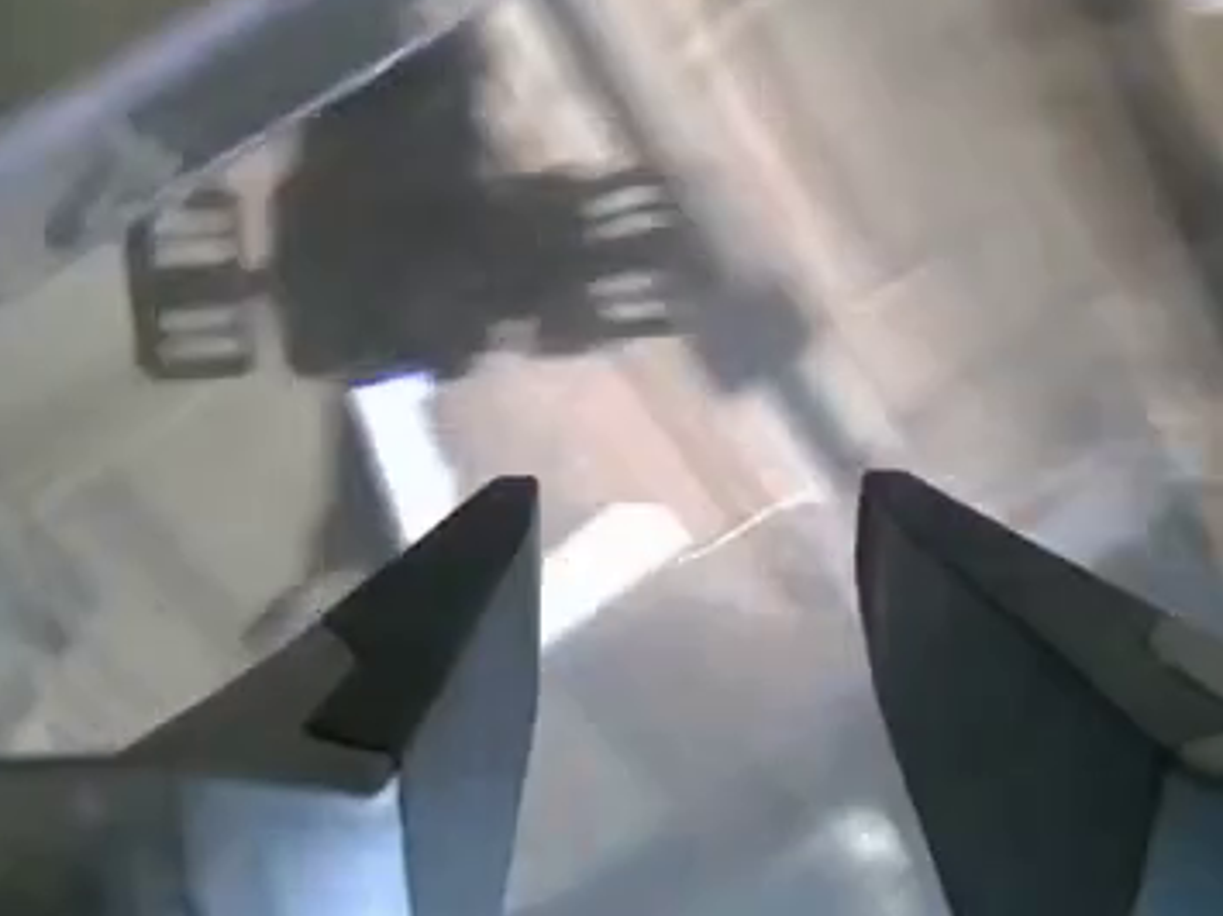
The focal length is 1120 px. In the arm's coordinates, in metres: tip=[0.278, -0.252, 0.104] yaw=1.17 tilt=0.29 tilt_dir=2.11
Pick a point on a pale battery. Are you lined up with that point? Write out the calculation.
Pale battery: pixel (415, 452)
Spot straight below the gripper: (551, 384)
Error right in the picture ≈ -0.025 m
Error up in the picture ≈ -0.012 m
Picture right, in the arm's axes = (cos(yaw), sin(yaw)) = (cos(1.17), sin(1.17)) = (0.390, 0.921)
Picture up, in the arm's axes = (-sin(yaw), cos(yaw)) = (-0.921, 0.390)
Move = error right × picture right + error up × picture up = -0.025 × (0.390, 0.921) + (-0.012) × (-0.921, 0.390) = (0.001, -0.028) m
Goal = tip + move = (0.278, -0.252) + (0.001, -0.028) = (0.279, -0.280) m
Distance to move = √(0.001² + (-0.028)²) = 0.028 m
Lined up (within 0.02 m)? 0.028 ≥ 0.02, so no
